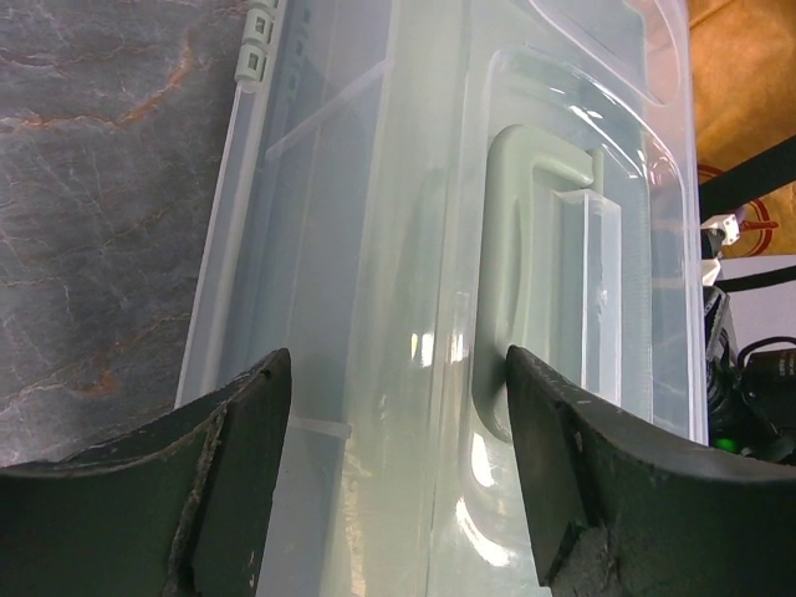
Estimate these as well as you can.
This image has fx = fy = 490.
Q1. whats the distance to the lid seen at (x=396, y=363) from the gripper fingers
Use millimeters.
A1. 18 millimeters

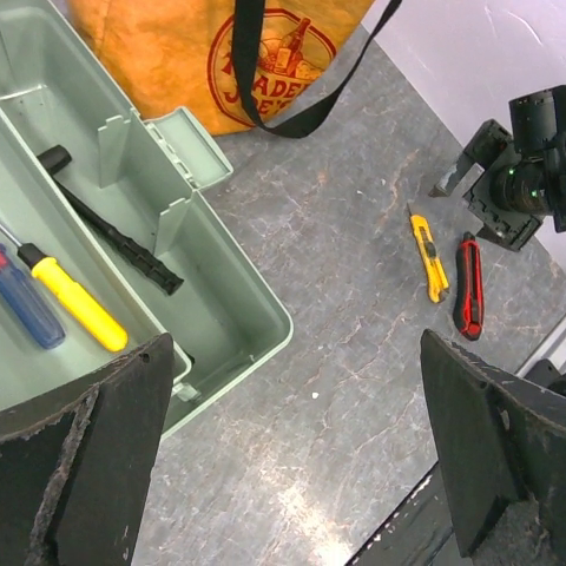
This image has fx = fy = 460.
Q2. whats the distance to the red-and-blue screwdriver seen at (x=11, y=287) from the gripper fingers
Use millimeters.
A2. 255 millimeters

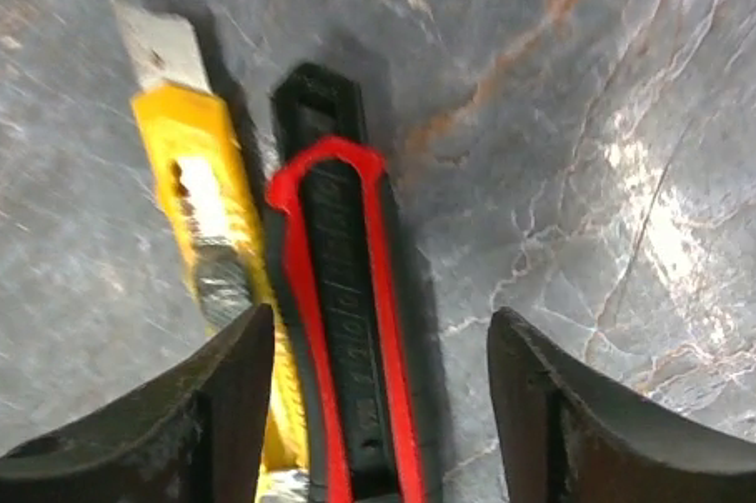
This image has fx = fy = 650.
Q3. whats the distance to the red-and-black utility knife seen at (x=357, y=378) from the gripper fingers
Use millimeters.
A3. 19 millimeters

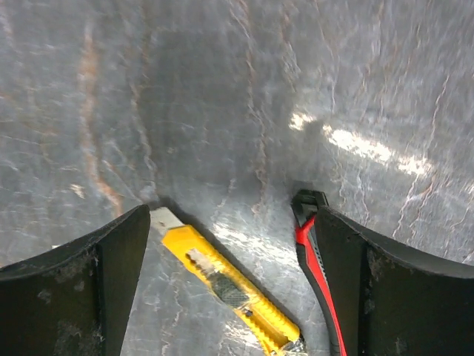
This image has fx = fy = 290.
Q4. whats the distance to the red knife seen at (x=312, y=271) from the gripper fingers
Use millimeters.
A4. 65 millimeters

